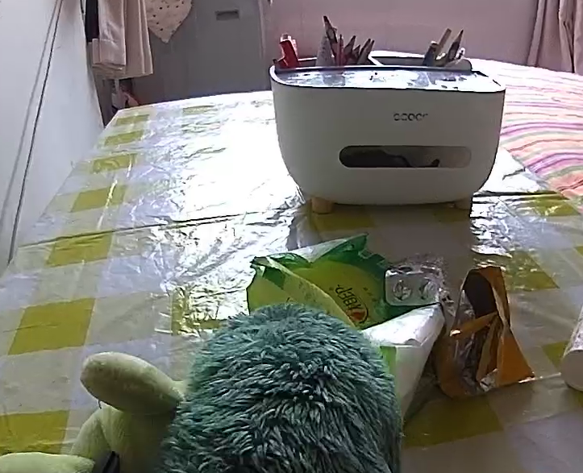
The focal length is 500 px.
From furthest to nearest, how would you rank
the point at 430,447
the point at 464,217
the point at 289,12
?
the point at 289,12 → the point at 464,217 → the point at 430,447

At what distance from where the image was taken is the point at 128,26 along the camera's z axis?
145.1cm

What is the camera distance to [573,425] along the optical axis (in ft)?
0.728

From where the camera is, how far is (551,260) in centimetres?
37.1

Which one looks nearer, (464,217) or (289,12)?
(464,217)

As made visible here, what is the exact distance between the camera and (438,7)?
8.026 ft

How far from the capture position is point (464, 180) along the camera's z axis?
1.377ft

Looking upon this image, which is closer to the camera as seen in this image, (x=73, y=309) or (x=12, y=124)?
(x=73, y=309)

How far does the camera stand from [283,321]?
4.88 inches

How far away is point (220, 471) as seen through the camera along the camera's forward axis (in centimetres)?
8.6

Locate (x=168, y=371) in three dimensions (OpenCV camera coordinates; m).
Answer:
(-0.069, 0.075, 0.268)

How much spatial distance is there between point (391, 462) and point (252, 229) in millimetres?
325

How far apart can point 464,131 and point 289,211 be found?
0.556 ft

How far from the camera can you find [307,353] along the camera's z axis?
0.364 ft

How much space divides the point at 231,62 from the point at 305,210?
165.9 centimetres

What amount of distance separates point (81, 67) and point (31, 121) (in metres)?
0.433

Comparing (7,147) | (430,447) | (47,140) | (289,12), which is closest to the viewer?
(430,447)

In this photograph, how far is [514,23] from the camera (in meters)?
2.492

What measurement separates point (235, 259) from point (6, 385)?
19.0cm

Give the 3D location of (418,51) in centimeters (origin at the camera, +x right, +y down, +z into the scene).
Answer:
(70.1, -104.0, 255.4)

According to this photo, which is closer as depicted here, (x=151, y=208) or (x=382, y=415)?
(x=382, y=415)

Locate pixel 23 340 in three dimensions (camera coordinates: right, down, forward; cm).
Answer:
(-17.9, 6.4, 29.4)

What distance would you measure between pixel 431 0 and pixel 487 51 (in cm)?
43.2
